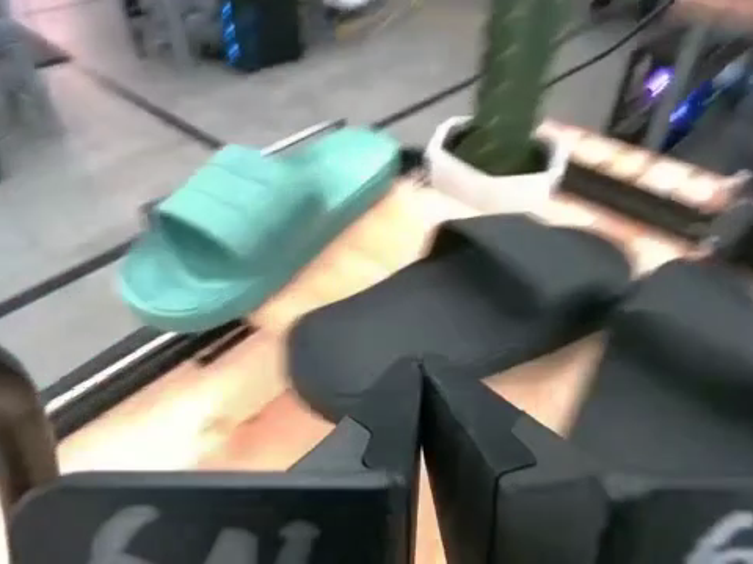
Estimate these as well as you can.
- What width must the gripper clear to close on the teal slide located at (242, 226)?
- I'd estimate 9.8 cm.
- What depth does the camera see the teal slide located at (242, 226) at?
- Roughly 31.6 cm from the viewpoint.
